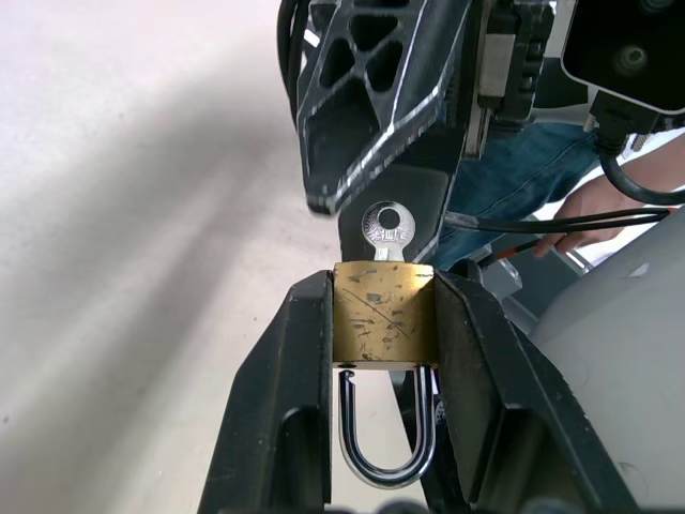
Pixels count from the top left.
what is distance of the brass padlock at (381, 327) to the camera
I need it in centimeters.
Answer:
9.1
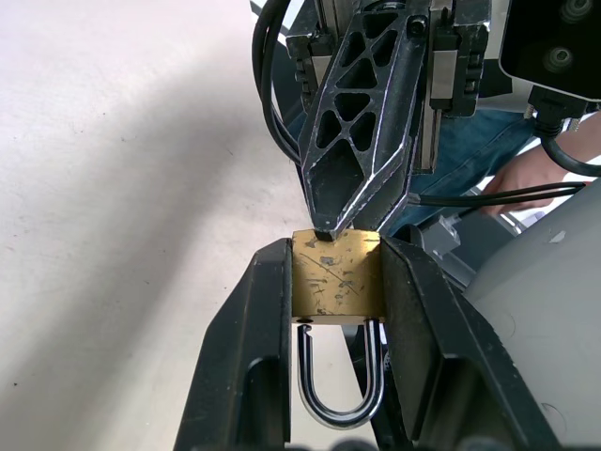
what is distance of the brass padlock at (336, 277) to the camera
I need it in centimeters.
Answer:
9.0
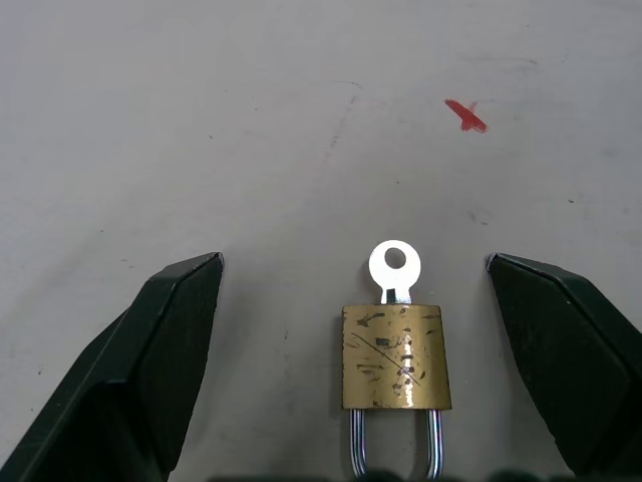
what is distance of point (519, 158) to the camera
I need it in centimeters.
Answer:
11.7
